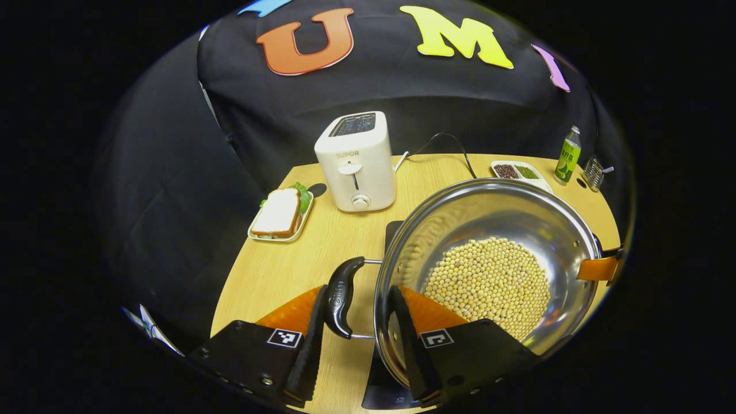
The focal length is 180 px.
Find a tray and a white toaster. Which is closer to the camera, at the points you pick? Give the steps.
Tray: pixel (288, 240), depth ≈ 31.0 cm
White toaster: pixel (356, 161), depth ≈ 26.1 cm
Depths: 26.1 < 31.0
Closer: white toaster
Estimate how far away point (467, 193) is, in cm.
17.2
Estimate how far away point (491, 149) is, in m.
0.503
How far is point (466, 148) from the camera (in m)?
0.516
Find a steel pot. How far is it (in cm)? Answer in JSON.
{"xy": [489, 213], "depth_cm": 19.2}
